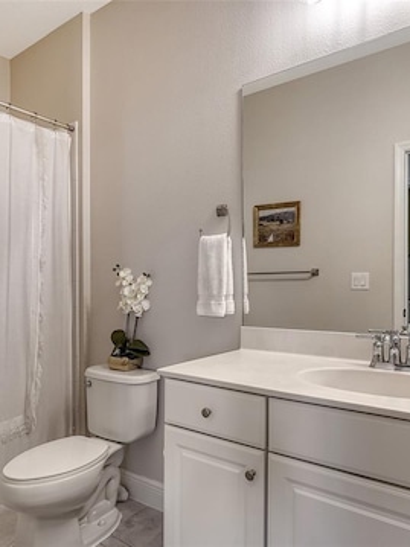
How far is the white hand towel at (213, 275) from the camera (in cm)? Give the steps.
Edge pixels: (216, 234), (215, 317)
Physical span ≈ 36.2 cm
Span in the image = sqrt((216 - 215)^2 + (317 - 234)^2) = 83 px
Focal length ≈ 390 px
Distance from the camera = focal length * physical span / span in the image = 390 * 36.2 / 83 = 170.1 cm
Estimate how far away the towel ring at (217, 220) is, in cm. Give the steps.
Edge pixels: (197, 231), (231, 231)
Physical span ≈ 15.3 cm
Span in the image = 231 - 197 = 34 px
Distance from the camera = focal length * physical span / span in the image = 390 * 15.3 / 34 = 175.5 cm
